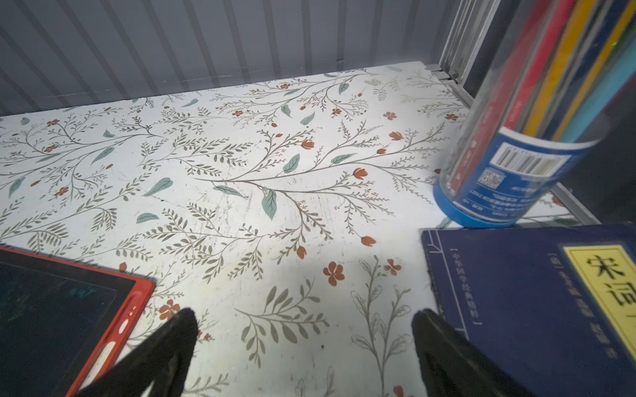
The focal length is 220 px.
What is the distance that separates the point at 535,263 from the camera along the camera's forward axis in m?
0.151

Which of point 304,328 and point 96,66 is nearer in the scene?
point 304,328

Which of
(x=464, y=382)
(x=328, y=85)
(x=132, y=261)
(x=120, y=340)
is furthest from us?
(x=328, y=85)

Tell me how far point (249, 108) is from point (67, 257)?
0.248 m

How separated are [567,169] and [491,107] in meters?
0.054

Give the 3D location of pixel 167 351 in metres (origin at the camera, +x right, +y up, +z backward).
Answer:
(-0.048, -0.050, -0.075)

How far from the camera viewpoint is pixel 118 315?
0.162 meters

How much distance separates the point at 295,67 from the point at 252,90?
0.092m

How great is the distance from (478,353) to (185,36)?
1.522ft

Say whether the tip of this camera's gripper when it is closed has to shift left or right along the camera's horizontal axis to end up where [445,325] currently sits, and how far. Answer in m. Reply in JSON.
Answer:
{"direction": "right", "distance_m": 0.052}

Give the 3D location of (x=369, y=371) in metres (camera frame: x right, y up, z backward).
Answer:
(0.037, -0.101, -0.136)

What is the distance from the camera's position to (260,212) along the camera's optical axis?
212mm

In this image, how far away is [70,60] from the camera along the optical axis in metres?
0.356

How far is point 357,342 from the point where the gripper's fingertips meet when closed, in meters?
0.070

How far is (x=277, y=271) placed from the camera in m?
0.177

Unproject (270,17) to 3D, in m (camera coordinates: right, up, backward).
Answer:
(-0.057, 0.251, -0.338)

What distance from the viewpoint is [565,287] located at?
0.460 feet

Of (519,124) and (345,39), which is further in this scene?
(345,39)

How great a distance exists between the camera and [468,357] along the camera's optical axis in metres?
0.070

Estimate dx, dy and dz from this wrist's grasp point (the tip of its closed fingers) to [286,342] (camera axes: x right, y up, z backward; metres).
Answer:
(-0.015, -0.041, -0.052)

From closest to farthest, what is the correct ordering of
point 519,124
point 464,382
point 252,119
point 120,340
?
point 464,382 < point 519,124 < point 120,340 < point 252,119

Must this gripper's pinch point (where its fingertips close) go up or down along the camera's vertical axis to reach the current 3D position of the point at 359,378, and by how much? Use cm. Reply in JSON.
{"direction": "down", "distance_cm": 5.3}

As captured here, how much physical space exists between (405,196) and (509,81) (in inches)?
4.23

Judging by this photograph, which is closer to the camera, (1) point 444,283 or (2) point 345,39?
(1) point 444,283

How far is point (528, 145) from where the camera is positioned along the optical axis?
130 millimetres

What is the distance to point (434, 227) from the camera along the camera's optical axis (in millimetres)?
191

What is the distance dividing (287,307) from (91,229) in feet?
0.671
